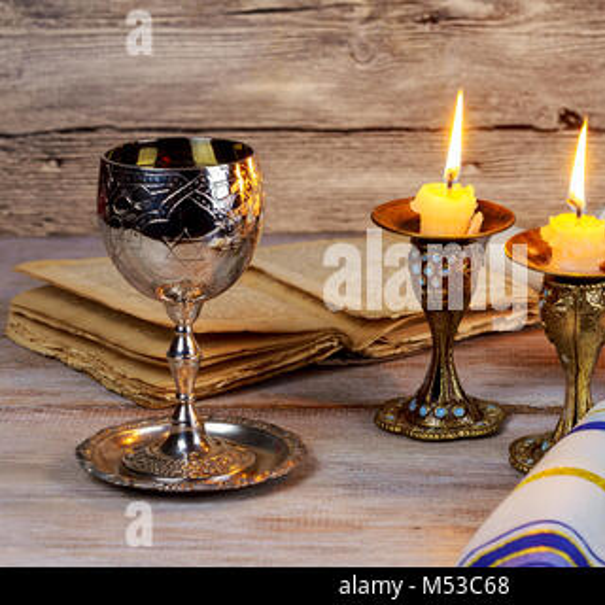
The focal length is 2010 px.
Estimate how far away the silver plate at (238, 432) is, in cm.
91.0
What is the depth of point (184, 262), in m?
0.885
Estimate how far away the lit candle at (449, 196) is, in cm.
91.8
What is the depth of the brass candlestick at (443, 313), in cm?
94.3
